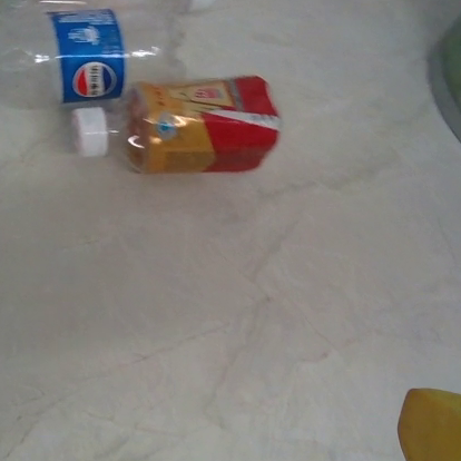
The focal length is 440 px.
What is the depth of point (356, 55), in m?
0.43
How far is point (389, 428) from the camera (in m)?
0.29
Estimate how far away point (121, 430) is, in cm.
24.5
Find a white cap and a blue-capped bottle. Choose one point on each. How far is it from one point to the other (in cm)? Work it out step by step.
White cap: pixel (89, 123), depth ≈ 26.1 cm
Blue-capped bottle: pixel (35, 58), depth ≈ 26.3 cm
Difference across the image ≈ 5.2 cm
Depth difference = 26.3 - 26.1 = 0.2 cm
Total distance = sqrt(difference across the image^2 + depth difference^2) = sqrt(5.2^2 + 0.2^2) = 5.2 cm
